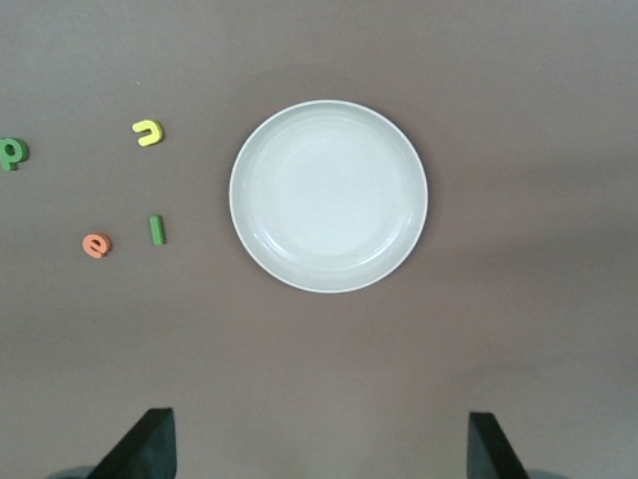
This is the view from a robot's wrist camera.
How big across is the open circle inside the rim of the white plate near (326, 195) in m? 0.19
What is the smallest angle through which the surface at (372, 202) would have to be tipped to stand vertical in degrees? 88
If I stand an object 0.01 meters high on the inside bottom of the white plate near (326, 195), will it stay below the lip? yes
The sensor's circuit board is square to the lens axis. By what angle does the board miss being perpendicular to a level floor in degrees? 71
